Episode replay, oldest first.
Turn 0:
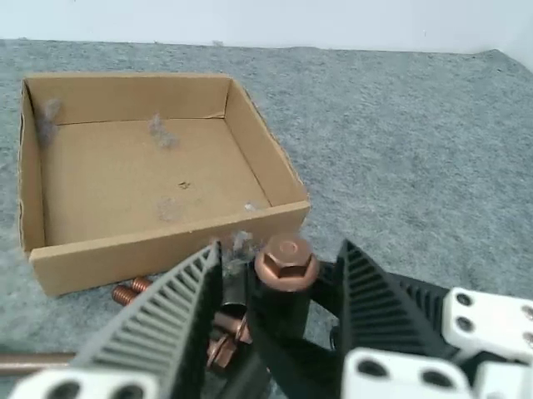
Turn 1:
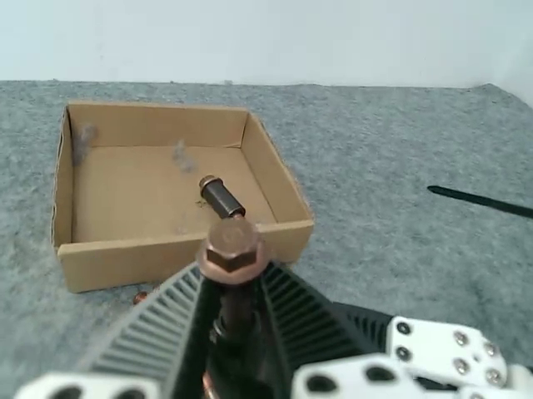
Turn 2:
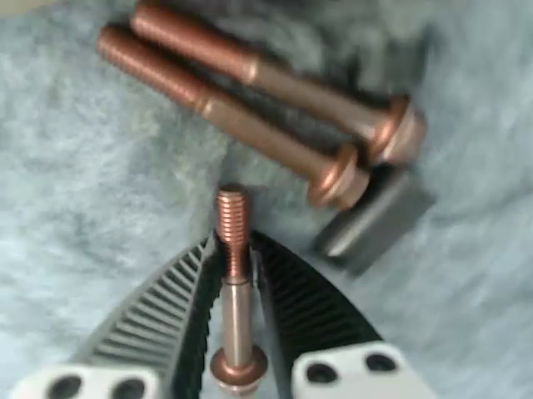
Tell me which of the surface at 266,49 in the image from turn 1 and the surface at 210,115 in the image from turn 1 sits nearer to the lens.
surface at 210,115 in the image from turn 1
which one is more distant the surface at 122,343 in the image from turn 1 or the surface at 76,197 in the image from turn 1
surface at 76,197 in the image from turn 1
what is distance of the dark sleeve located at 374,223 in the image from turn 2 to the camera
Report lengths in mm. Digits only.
117
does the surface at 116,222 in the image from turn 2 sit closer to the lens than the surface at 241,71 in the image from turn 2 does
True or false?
False
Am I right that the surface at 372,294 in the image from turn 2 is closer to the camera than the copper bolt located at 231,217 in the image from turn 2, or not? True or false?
False
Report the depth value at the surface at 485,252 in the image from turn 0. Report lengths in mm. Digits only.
337
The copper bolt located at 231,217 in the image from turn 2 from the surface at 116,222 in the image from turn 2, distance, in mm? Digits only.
41
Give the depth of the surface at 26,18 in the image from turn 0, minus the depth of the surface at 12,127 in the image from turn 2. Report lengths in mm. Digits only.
272
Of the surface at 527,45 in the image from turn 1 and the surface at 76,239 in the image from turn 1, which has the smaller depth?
surface at 76,239 in the image from turn 1
